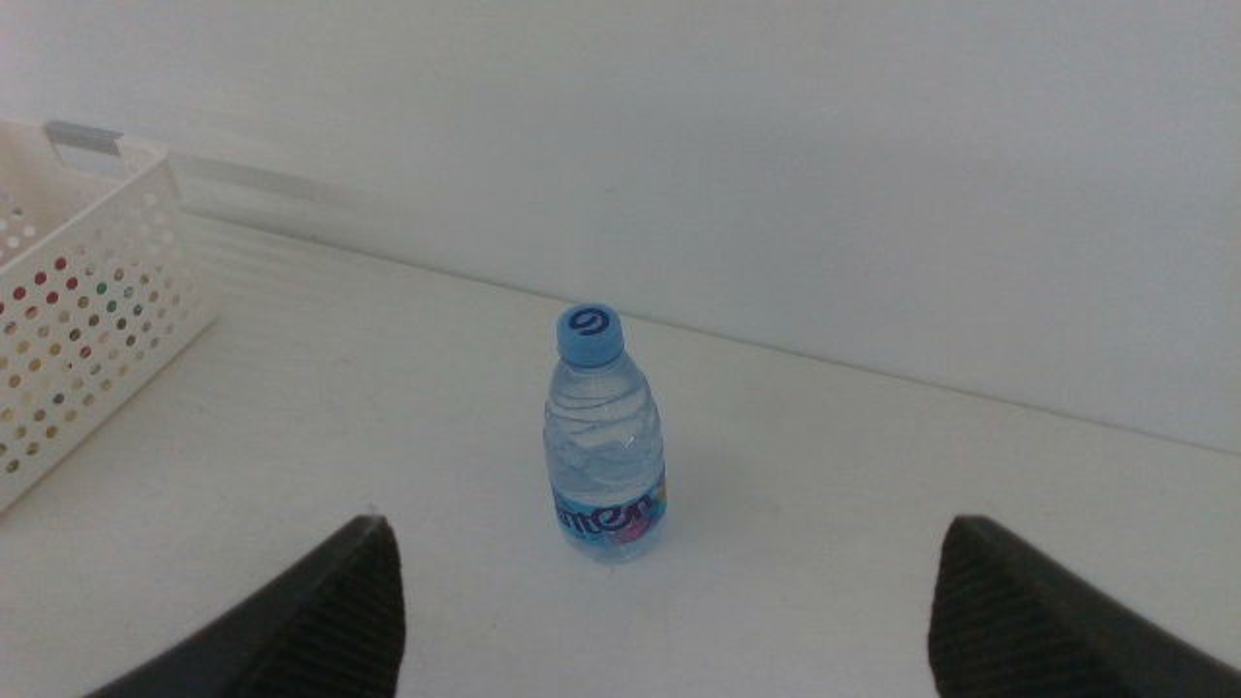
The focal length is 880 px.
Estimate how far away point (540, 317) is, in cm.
68.1
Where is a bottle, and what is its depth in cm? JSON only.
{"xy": [602, 415], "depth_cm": 43.4}
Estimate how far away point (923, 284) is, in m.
0.567
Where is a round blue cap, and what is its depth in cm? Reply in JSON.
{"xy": [588, 328], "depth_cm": 41.2}
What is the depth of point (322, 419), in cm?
60.9
